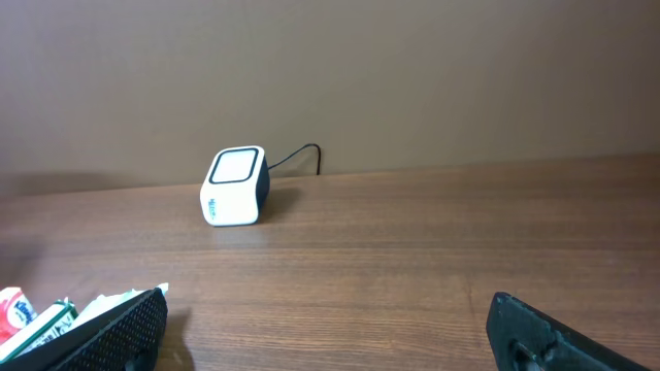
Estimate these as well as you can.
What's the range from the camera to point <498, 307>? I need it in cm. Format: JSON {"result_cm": 8.9}
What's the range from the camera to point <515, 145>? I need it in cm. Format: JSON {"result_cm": 56.9}
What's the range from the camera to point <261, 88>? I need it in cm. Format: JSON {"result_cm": 59.2}
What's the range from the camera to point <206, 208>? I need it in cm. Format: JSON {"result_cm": 50.9}
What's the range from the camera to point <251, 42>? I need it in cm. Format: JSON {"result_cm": 55.9}
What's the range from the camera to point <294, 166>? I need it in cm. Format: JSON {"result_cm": 65.0}
